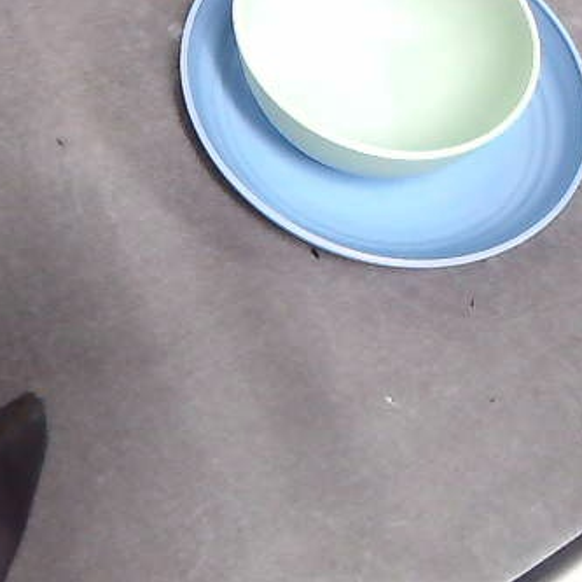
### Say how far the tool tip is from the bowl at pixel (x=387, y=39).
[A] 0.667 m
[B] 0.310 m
[B] 0.310 m

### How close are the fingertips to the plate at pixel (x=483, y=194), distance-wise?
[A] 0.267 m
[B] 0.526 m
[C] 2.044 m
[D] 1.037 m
[A] 0.267 m

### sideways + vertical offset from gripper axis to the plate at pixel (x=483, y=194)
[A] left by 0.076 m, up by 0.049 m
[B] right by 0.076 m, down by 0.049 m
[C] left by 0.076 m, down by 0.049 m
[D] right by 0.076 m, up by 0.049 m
[B] right by 0.076 m, down by 0.049 m

